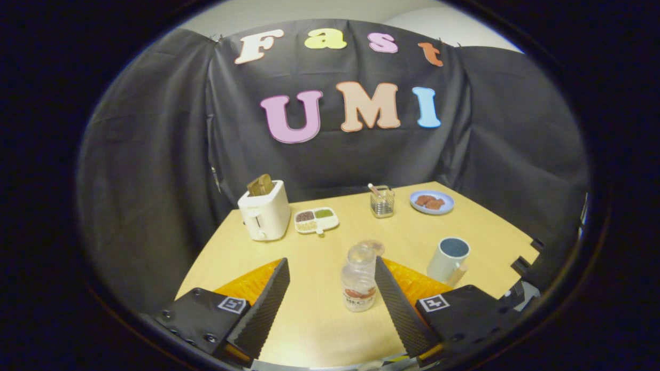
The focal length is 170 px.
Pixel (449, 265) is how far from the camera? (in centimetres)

Pixel (449, 265) appears at a camera distance of 25.8 cm.

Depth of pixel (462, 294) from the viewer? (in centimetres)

The depth of pixel (462, 294) is 5.4 cm.

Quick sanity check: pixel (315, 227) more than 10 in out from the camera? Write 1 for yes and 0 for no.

1

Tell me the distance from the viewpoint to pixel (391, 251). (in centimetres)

From the viewpoint of this photo, pixel (391, 251) is 42.6 cm away.

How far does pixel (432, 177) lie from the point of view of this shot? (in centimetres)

In this image, the depth of pixel (432, 177) is roughly 98.4 cm.

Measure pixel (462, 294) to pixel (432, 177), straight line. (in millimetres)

The Euclidean distance from pixel (462, 294) to pixel (432, 177) measures 1105 mm.

